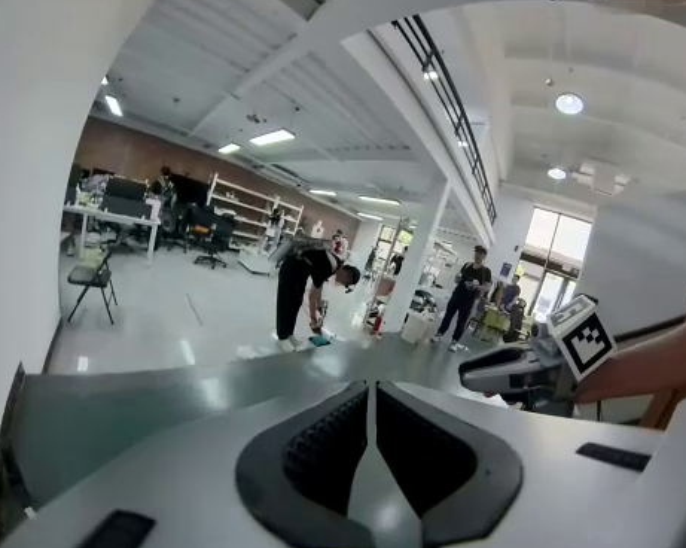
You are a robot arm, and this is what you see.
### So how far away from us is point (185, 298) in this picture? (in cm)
approximately 281.0 centimetres

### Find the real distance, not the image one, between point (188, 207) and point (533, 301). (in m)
approximately 9.936 metres

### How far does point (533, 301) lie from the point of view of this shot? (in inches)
approximately 222.2 inches

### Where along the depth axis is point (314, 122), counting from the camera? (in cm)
approximately 299.9 centimetres

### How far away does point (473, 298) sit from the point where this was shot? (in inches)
approximately 115.6 inches

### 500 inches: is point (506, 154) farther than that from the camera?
no

